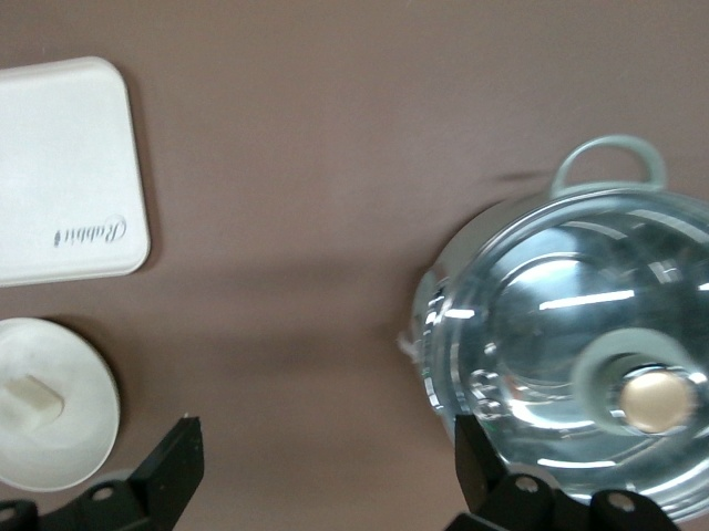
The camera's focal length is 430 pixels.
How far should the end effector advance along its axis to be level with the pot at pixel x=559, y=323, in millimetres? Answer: 216 mm.
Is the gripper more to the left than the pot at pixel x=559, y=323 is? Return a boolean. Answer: True
